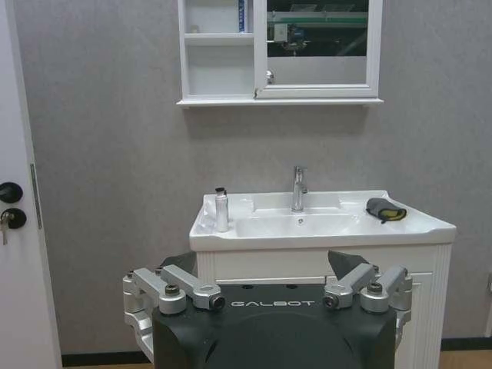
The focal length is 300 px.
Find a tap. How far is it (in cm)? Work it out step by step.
Position in the image: (300, 186)
Opposite edges: (298, 212), (301, 167)
Span in the image = √((301 - 298)² + (212 - 167)²) = 45 px
Actual span ≈ 18.7 cm
Depth = focal length · actual span / span in the image = 300 · 18.7 / 45 = 124.7 cm
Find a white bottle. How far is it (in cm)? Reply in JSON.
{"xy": [221, 197], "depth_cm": 98.8}
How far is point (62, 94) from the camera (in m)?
1.208
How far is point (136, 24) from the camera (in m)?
1.170
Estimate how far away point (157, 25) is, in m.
1.175
